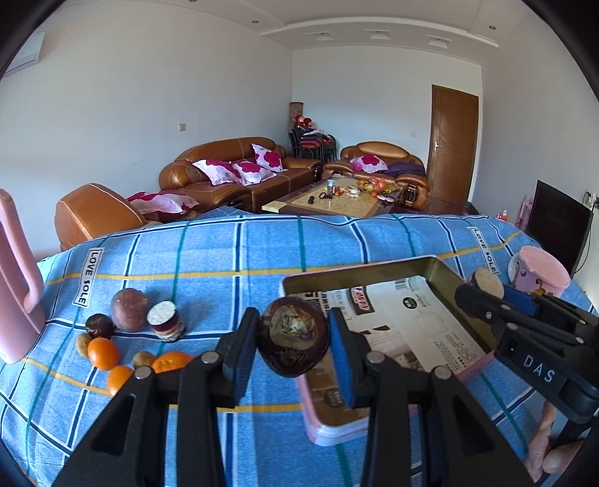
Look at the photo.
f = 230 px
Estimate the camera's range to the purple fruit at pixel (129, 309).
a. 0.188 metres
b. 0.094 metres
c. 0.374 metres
a. 0.188 metres
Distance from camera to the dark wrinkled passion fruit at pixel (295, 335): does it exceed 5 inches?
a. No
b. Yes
a. No
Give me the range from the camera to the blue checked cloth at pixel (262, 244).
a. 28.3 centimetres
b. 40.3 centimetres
a. 28.3 centimetres
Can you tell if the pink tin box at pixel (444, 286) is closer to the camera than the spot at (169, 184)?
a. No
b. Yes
b. Yes
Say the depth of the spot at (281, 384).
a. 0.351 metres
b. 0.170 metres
b. 0.170 metres
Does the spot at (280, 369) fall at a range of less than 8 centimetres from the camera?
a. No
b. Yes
a. No
